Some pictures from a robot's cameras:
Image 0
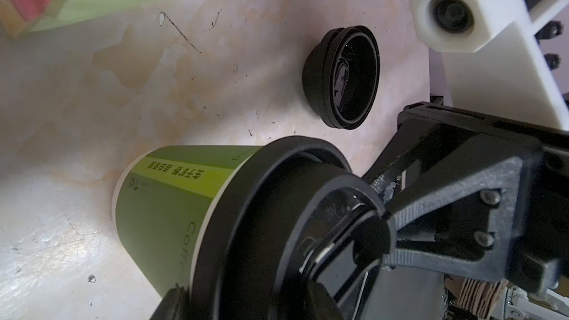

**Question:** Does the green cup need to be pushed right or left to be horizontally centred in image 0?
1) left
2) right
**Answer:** 2) right

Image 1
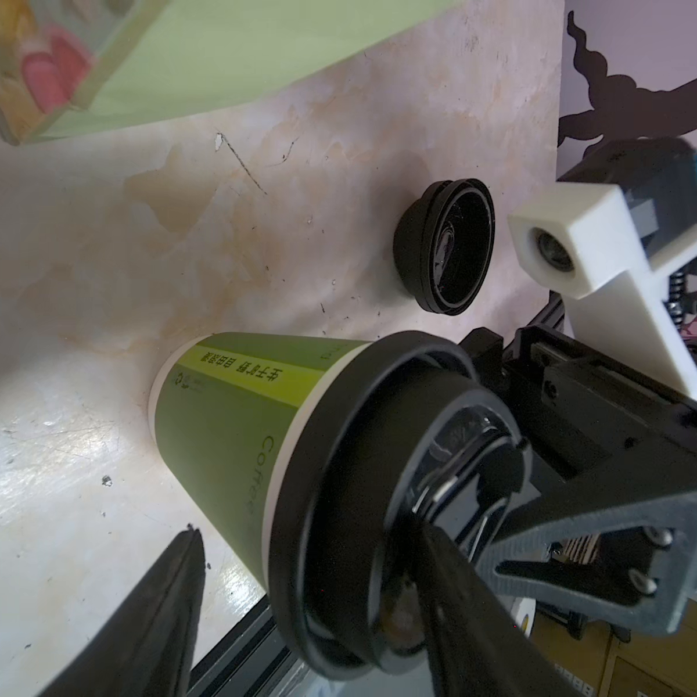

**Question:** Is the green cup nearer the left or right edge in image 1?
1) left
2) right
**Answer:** 1) left

